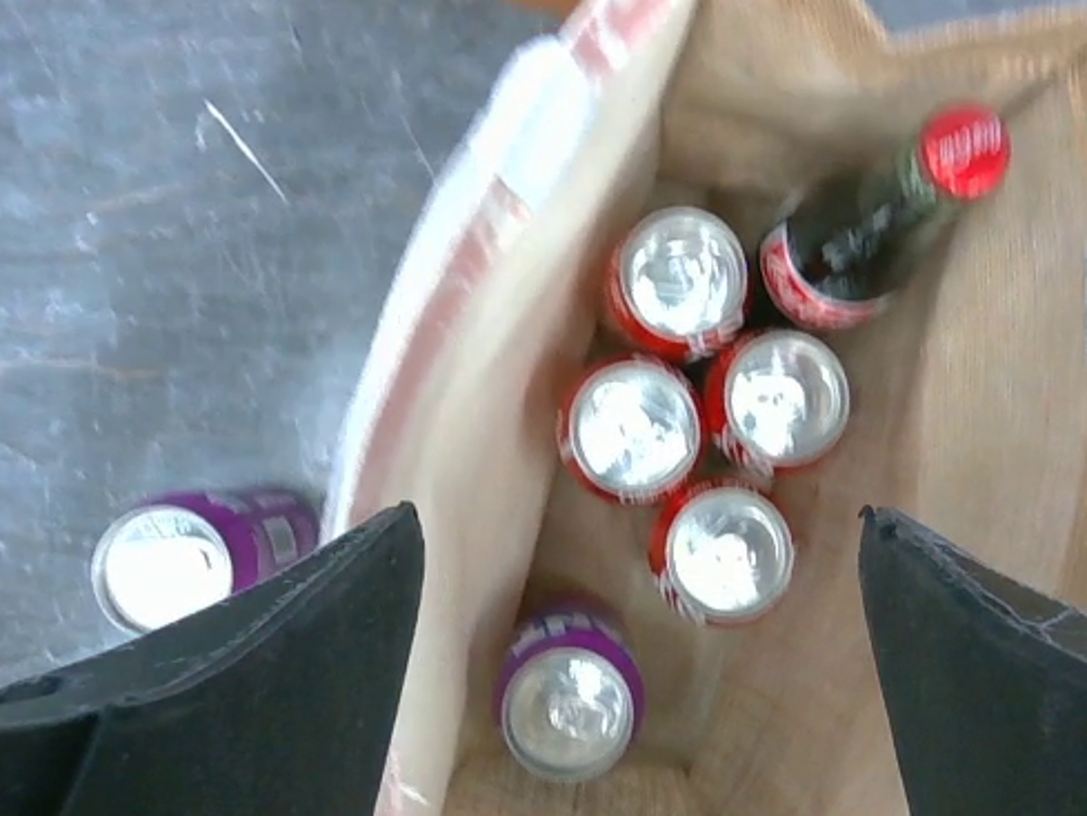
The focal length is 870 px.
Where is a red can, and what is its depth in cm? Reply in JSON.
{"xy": [632, 419], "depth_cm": 36.0}
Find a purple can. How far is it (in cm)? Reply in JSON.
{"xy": [572, 685], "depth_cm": 35.5}
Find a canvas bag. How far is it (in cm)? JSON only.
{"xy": [721, 70], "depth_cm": 30.1}
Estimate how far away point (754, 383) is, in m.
0.37
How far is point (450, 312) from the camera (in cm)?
23.4
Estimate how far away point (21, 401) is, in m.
0.45
